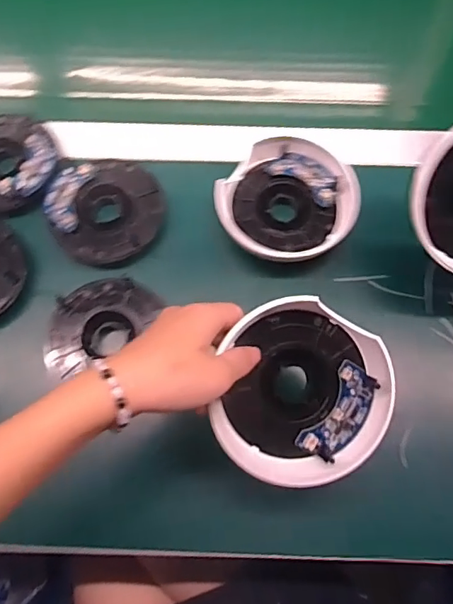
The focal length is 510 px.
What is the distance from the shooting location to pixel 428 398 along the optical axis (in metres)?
0.432

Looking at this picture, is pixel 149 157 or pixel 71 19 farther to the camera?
pixel 71 19

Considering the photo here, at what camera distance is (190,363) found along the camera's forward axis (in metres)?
0.276

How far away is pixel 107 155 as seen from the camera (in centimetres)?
48.0

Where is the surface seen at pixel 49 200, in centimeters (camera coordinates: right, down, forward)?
(-15.7, -9.0, 45.4)

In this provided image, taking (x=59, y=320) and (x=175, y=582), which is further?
(x=175, y=582)

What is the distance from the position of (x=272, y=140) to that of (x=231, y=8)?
0.638 meters

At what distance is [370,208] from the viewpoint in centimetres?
45.3

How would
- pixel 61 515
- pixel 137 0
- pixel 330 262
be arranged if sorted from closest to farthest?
pixel 61 515 → pixel 330 262 → pixel 137 0

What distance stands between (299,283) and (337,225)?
62mm

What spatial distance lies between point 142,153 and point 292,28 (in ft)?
2.059

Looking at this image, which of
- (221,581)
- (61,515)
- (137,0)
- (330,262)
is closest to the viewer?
(61,515)

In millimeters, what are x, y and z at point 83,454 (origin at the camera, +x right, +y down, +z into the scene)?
(-118, 125, 416)

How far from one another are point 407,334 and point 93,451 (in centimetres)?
28.7

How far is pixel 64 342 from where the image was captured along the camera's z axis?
421 mm

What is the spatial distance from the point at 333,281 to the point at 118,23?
2.605 feet

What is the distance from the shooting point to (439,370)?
0.437 metres

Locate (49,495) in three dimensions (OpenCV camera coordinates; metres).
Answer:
(-0.139, 0.152, 0.398)

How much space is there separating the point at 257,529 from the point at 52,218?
321mm

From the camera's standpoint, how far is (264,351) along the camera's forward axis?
0.337 meters

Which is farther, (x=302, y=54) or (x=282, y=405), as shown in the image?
(x=302, y=54)

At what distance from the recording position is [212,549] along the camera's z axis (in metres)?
0.426

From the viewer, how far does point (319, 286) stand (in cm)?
45.6
